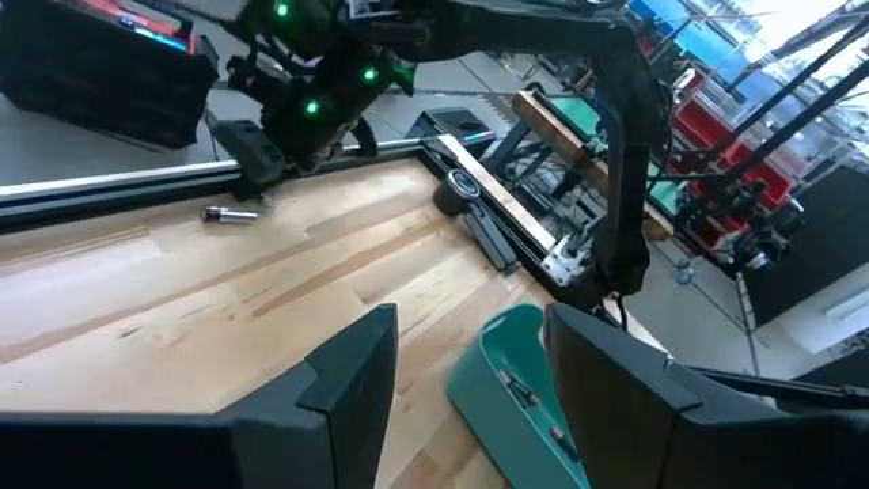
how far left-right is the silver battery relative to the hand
left: 225 mm
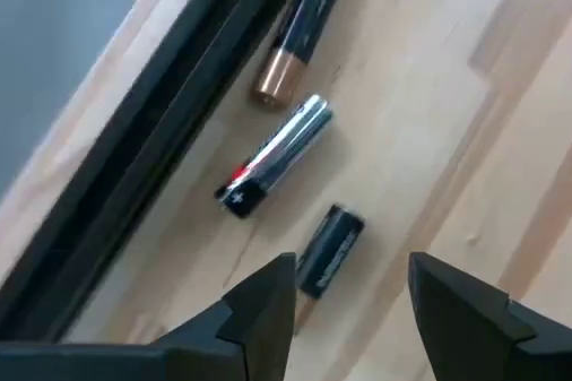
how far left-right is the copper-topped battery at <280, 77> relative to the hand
left: 25 mm
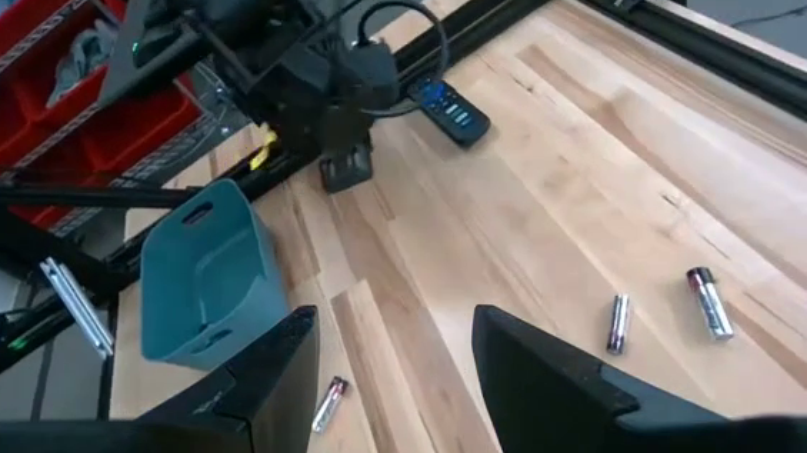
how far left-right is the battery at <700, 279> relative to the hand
right: 226 mm
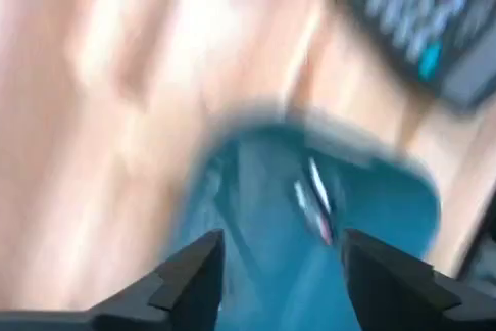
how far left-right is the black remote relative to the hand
right: 130 mm
